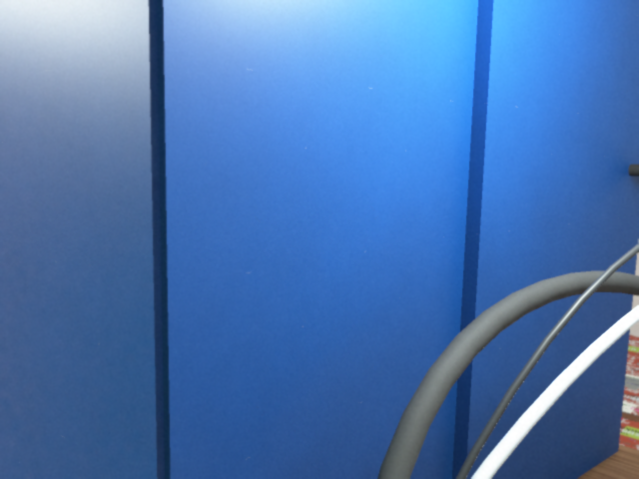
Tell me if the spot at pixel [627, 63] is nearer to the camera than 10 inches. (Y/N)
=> N
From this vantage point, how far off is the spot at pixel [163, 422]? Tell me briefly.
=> 9.2 inches.
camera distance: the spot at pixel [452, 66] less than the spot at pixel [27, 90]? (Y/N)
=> N
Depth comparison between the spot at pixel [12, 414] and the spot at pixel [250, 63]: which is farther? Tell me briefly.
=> The spot at pixel [12, 414] is the farther one.
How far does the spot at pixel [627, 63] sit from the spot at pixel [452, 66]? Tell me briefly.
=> Around 8.5 inches, point to point.
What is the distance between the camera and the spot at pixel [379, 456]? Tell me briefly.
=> Estimated at 13.7 inches.
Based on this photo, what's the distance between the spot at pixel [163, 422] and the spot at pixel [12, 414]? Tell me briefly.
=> Somewhere around 5.1 inches.
